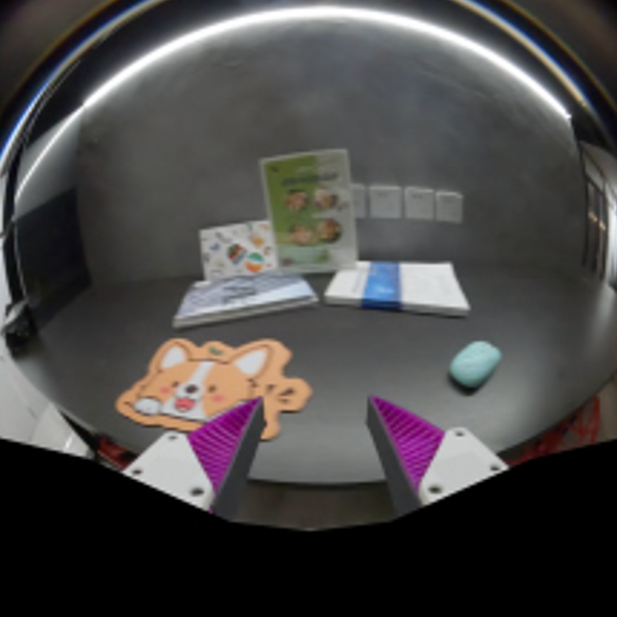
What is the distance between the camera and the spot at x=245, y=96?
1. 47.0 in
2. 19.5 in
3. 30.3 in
2
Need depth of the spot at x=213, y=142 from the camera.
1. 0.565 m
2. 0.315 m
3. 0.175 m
1
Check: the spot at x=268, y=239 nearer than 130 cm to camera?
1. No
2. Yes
2
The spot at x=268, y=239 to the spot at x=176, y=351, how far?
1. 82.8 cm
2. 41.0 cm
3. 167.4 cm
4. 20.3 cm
2
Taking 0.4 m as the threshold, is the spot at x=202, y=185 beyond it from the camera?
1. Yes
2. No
1
